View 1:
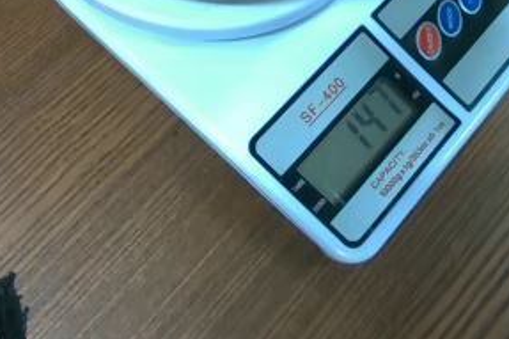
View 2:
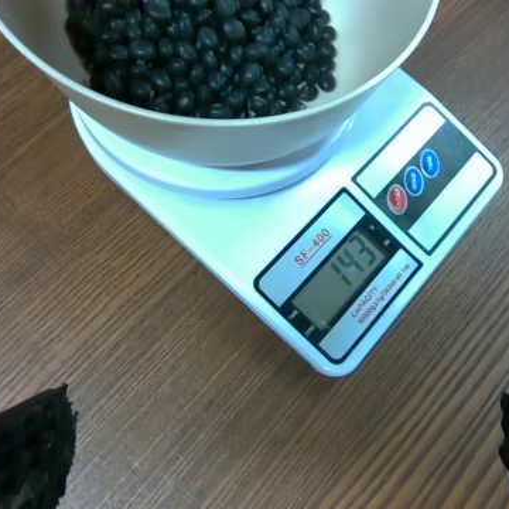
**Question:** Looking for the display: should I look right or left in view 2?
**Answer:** right

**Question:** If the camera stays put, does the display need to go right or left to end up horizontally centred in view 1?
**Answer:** left

